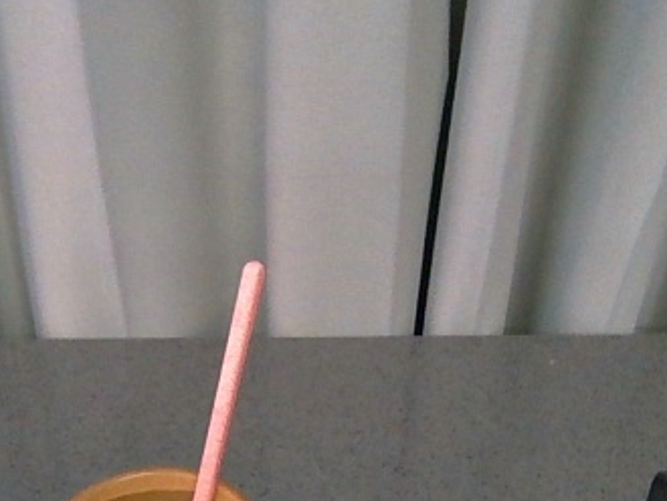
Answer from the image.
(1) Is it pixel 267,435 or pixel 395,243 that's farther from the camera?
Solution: pixel 395,243
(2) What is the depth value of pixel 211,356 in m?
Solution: 0.633 meters
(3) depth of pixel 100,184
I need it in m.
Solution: 0.582 meters
